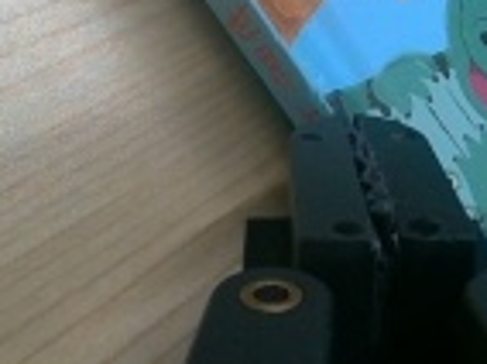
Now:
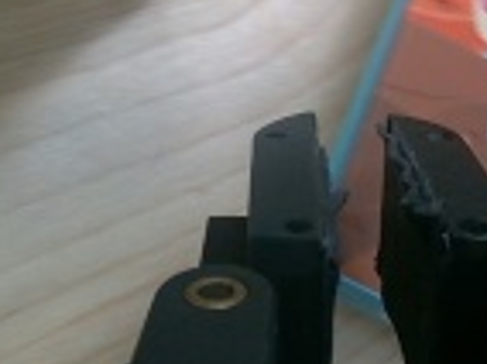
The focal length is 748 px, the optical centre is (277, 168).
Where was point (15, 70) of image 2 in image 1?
out of view
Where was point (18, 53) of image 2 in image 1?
out of view
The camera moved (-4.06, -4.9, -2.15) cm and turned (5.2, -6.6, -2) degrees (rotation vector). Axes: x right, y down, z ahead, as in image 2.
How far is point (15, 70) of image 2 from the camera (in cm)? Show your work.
Match in image 1: out of view, so can't triangulate
Estimated depth ≈ 12.3 cm
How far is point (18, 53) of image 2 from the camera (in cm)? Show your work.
Match in image 1: out of view, so can't triangulate
Estimated depth ≈ 12.4 cm
